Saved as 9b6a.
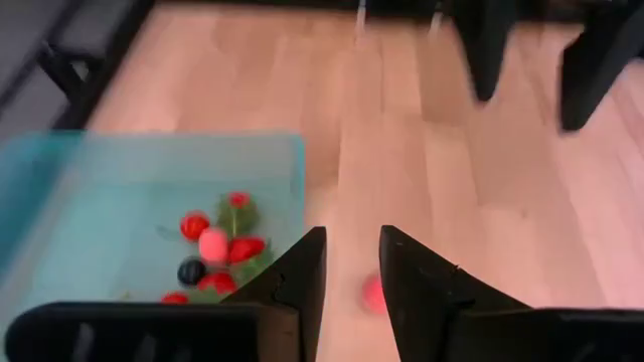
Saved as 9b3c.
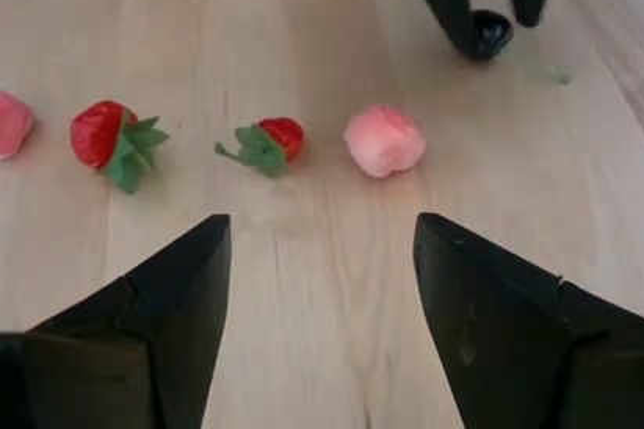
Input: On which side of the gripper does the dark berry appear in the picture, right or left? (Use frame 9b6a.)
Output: left
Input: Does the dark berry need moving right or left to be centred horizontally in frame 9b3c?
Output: left
